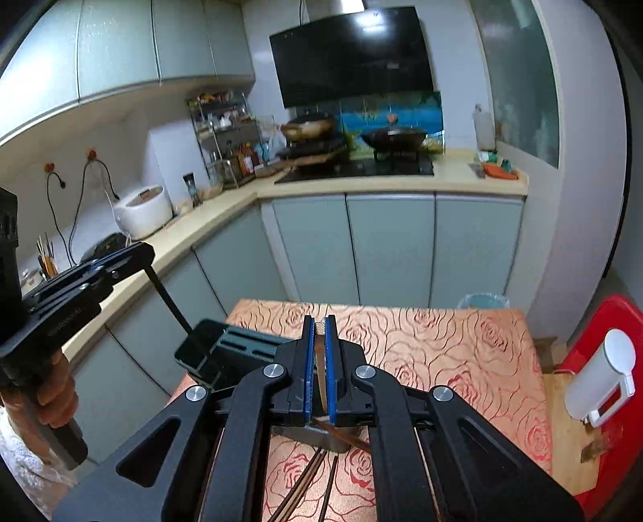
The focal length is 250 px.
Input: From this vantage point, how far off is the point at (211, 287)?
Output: 92.5 centimetres.
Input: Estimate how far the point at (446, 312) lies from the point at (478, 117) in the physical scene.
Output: 114.7 centimetres.
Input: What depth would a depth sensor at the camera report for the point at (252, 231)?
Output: 114.7 centimetres.
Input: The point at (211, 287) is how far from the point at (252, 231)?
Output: 35.1 centimetres.
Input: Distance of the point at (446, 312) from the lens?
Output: 43.7 centimetres.
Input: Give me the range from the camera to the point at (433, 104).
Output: 104.8 centimetres.
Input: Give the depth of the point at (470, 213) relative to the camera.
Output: 82.0 centimetres.
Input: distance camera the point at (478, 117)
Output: 92.6 centimetres.
